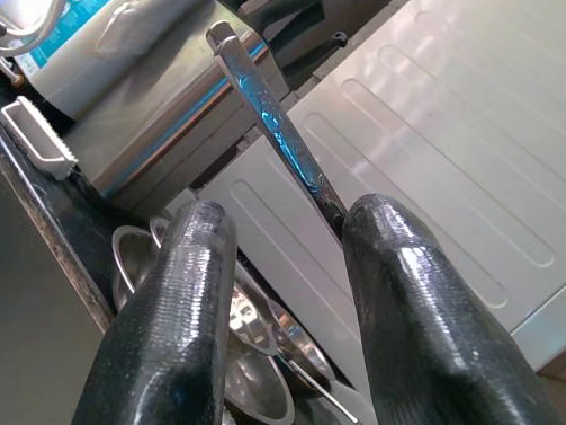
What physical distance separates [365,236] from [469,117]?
67.2 cm

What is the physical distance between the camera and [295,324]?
0.589 meters

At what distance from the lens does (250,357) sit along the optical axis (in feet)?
1.300

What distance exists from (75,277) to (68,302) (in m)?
0.016

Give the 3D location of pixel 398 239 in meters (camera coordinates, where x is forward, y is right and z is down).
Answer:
(0.077, 0.019, 0.004)

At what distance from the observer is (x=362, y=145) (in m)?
0.693

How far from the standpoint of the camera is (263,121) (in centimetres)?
10.0

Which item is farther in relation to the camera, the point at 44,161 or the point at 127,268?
the point at 44,161

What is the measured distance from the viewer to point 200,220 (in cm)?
8.6

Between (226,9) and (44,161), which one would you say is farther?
(226,9)

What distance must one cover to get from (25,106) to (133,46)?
0.119 metres

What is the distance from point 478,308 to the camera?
0.064m

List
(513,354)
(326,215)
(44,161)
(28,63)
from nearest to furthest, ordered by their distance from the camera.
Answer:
(513,354) < (326,215) < (44,161) < (28,63)

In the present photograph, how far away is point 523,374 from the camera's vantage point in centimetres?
5.8

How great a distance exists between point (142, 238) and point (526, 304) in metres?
0.535

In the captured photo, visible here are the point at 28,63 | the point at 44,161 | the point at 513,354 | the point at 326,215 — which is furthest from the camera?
the point at 28,63

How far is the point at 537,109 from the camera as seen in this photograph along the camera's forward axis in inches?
26.68

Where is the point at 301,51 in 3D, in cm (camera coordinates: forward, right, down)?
(51.8, 2.0, -18.7)

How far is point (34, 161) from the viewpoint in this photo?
356 mm

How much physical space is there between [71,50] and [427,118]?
50.3 cm

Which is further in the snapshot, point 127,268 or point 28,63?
point 28,63

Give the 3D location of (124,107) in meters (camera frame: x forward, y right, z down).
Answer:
(0.425, -0.154, -0.102)

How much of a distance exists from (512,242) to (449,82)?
0.255 metres
